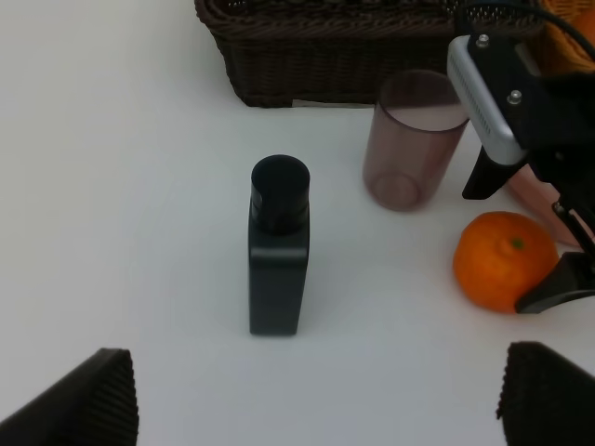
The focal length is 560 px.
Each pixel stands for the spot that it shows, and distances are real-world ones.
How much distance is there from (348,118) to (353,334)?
0.735ft

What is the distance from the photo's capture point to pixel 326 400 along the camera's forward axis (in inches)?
14.65

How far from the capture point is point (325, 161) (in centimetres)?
50.1

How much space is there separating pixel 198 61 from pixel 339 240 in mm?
250

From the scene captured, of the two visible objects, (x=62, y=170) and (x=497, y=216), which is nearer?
(x=497, y=216)

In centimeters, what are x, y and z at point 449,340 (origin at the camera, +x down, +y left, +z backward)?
(8.2, -10.5, -40.5)

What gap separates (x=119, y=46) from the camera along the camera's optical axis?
571 mm

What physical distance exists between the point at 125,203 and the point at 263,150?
0.128 meters

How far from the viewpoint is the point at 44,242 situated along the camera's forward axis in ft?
1.404

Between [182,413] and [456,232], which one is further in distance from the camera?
[456,232]

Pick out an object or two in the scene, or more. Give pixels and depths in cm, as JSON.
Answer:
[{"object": "mauve cup", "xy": [414, 139], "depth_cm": 38.8}, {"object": "dark brown basket", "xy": [307, 56], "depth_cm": 47.3}, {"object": "orange", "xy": [504, 261], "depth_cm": 38.6}, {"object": "dark pump bottle", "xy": [280, 252], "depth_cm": 29.6}]

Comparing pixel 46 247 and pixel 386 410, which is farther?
pixel 46 247

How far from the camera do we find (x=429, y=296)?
42.6cm

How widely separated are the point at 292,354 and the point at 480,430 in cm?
13.1

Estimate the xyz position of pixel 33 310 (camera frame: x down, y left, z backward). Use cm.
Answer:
(5.9, 18.6, -39.4)

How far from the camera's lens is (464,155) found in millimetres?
519

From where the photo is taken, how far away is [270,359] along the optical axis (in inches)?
15.21

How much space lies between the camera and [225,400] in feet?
1.205
